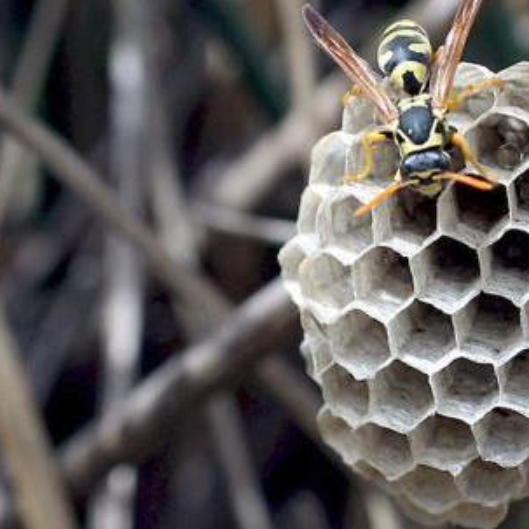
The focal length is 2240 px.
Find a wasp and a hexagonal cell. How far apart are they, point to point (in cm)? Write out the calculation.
Wasp: at (414, 98), depth ≈ 17.2 cm
Hexagonal cell: at (517, 264), depth ≈ 17.2 cm
Gap in the image plane ≈ 1.5 cm
Depth gap = 17.2 - 17.2 = 0.0 cm
Total distance = sqrt(gap in the image plane^2 + depth gap^2) = sqrt(1.5^2 + 0.0^2) = 1.5 cm
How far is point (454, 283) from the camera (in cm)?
17.0
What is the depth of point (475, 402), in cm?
16.8
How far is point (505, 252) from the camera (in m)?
0.173
